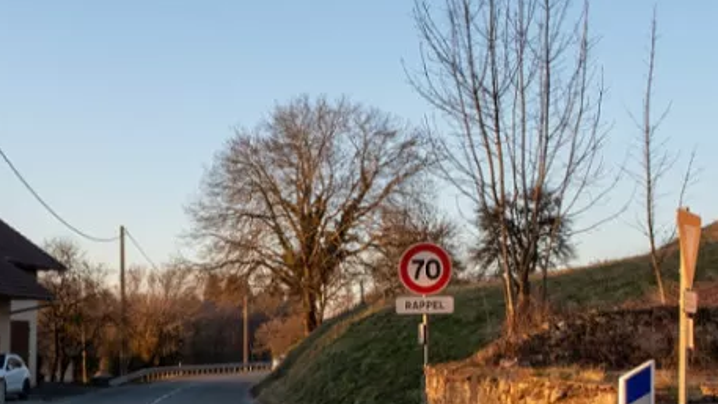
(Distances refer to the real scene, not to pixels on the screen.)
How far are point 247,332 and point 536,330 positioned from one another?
58879 millimetres

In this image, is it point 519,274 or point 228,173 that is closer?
point 519,274

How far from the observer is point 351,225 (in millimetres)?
53121

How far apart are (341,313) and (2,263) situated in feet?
53.5

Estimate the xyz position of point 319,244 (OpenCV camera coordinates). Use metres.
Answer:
(-1.88, 2.01, 52.73)

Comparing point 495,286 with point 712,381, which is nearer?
point 712,381

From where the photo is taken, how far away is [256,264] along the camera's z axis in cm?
5245

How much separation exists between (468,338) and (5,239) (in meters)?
25.7

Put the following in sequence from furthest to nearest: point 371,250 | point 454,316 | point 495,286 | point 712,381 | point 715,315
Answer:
point 371,250, point 495,286, point 454,316, point 715,315, point 712,381

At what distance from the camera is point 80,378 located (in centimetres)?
5802

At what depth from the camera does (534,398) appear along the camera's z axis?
459 inches

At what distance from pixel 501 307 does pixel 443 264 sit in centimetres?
1480

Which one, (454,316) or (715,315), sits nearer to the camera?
(715,315)

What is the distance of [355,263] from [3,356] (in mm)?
20126

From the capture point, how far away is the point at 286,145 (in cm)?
5326

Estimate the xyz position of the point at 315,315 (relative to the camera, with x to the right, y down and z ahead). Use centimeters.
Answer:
(-207, 527, 5203)

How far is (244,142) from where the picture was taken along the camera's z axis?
53830 mm

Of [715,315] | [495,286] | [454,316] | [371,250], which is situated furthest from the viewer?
[371,250]

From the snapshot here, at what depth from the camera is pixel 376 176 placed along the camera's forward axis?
53.9m

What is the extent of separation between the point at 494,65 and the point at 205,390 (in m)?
29.9

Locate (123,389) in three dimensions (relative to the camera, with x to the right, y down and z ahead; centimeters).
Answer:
(-1023, 811, 4762)

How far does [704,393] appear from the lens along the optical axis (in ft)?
33.1

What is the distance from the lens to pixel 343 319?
1665 inches
